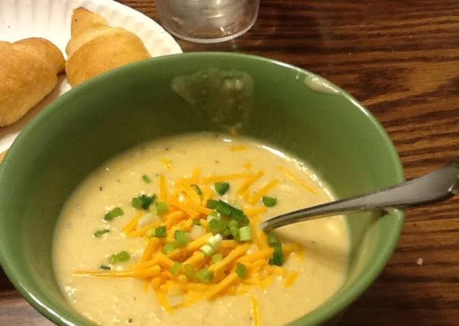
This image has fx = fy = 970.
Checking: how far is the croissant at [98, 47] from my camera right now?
approximately 55.9 centimetres
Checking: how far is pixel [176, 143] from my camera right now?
approximately 49.9 centimetres
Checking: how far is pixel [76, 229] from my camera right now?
approximately 45.9 centimetres
